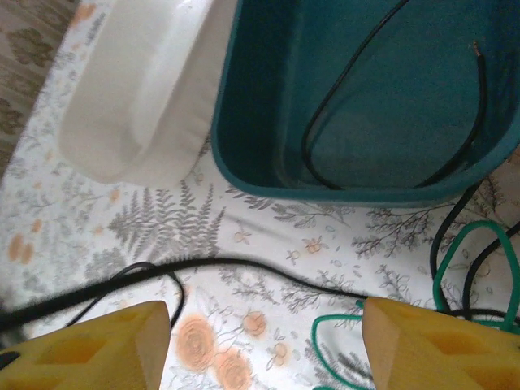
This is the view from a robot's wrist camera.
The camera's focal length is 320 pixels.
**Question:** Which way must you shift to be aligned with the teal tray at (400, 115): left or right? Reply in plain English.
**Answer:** With the gripper as reference, the teal tray sits to the right.

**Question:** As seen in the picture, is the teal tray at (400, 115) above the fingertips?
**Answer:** Yes.

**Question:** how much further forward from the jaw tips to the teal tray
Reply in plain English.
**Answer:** Counting only the direction the gripper points, the teal tray is ahead of the jaw tips by 14.0 cm.

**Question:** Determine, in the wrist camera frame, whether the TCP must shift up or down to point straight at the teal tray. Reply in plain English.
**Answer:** In the camera picture, the vertical way to aim at the teal tray is up.

